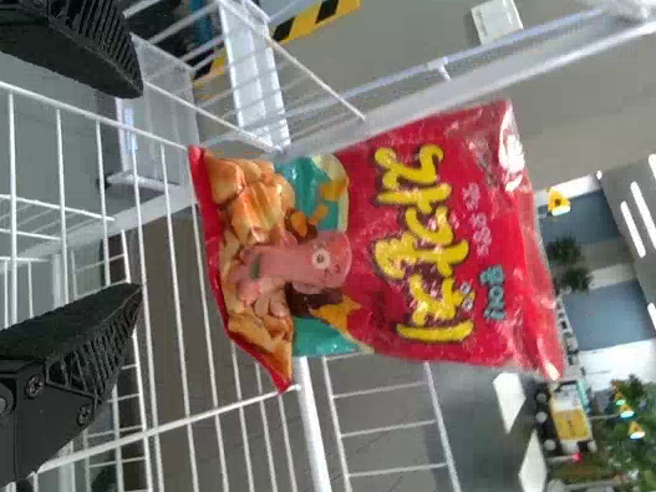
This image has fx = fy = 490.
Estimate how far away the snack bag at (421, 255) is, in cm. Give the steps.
Actual size ~ 20.6 cm
Opposite edges: (213, 286), (538, 238)
Size in pixels = sqrt((538 - 213)**2 + (286 - 238)**2) = 329 px
Depth = focal length * actual size / size in pixels = 490 * 20.6 / 329 = 30.7 cm
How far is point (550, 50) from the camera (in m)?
0.34
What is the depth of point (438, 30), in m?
1.48
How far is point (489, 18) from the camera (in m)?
1.40
